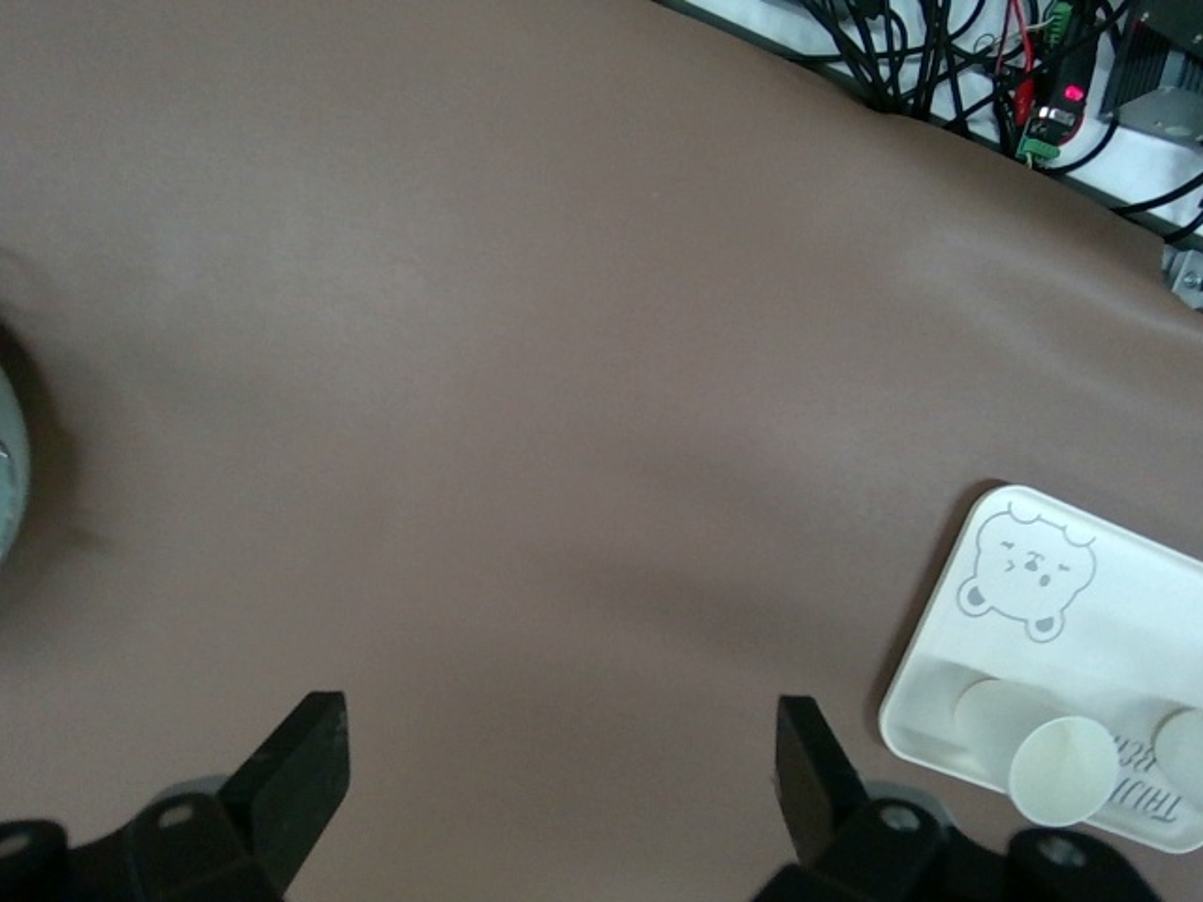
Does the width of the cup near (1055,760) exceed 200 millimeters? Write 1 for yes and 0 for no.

0

